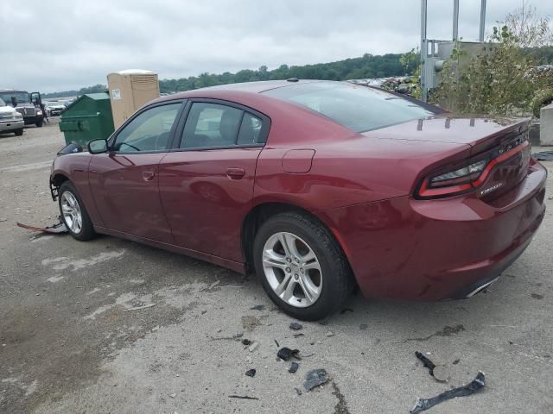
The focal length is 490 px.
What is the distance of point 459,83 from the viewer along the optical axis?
9.23 metres

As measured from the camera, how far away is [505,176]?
2740mm

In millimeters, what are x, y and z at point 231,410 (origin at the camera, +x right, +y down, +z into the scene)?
(-225, 1013, 2439)

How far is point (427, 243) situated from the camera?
253 cm

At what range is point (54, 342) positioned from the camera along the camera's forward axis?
10.7ft

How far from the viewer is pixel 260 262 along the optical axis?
3344 mm

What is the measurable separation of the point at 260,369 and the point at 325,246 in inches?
31.2

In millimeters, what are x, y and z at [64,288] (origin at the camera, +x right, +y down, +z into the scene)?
(-1798, 692, 4172)

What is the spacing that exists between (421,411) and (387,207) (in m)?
1.00

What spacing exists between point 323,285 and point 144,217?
6.24 ft

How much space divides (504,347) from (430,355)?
42cm

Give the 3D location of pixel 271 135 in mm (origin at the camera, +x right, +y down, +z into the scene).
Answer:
(-31, -460, 3180)

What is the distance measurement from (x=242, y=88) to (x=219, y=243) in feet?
3.92

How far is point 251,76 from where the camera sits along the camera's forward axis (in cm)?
798

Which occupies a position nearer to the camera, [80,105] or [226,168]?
[226,168]

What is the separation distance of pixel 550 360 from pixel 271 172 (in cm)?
185

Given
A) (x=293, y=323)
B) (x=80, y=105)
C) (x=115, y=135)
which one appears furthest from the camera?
(x=80, y=105)

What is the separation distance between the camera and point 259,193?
123 inches

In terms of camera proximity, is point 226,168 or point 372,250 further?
point 226,168

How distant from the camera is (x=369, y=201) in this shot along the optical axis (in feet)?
8.64

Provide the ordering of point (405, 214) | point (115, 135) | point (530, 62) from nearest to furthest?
point (405, 214) → point (115, 135) → point (530, 62)

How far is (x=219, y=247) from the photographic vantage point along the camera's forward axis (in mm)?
3633

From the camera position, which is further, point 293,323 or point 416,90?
point 416,90
